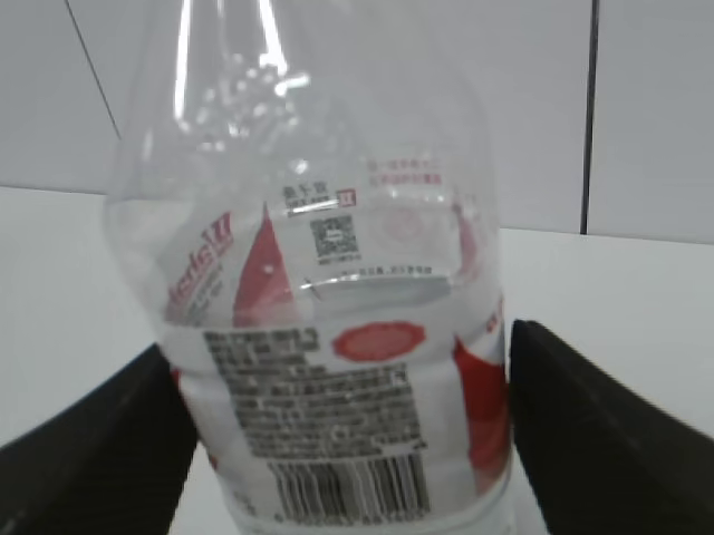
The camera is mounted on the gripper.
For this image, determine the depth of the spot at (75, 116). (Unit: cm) Looks like 48.6 cm.
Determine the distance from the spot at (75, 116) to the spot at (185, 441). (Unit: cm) They're about 46.1 cm apart.
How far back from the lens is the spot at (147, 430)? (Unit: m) Depth: 0.093 m.
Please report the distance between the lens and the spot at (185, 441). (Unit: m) The camera is 0.109 m from the spot at (185, 441).
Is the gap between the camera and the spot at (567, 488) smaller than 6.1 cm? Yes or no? no
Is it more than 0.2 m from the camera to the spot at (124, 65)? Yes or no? yes
